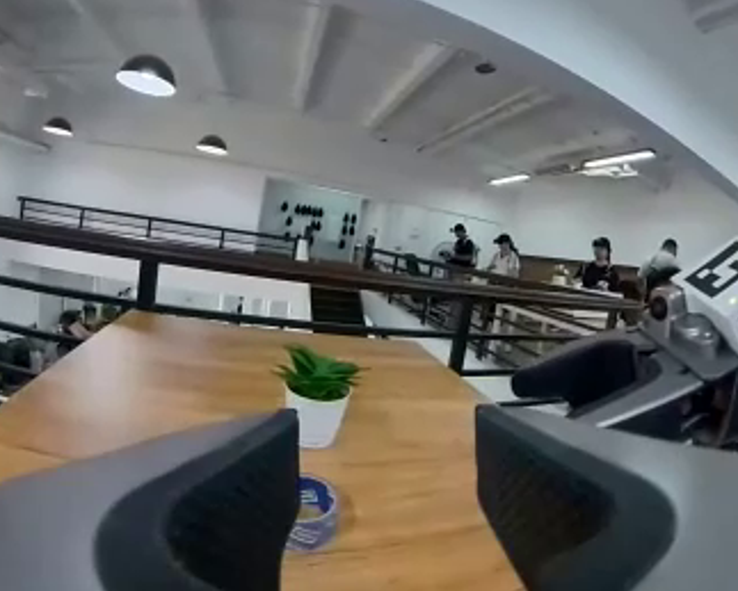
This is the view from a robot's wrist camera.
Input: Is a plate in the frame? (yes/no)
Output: No.
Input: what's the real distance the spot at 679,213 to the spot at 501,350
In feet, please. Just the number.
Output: 12.8
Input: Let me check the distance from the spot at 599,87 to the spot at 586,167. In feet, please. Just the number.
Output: 12.1
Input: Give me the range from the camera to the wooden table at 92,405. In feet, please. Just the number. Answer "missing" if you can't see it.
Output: 1.7
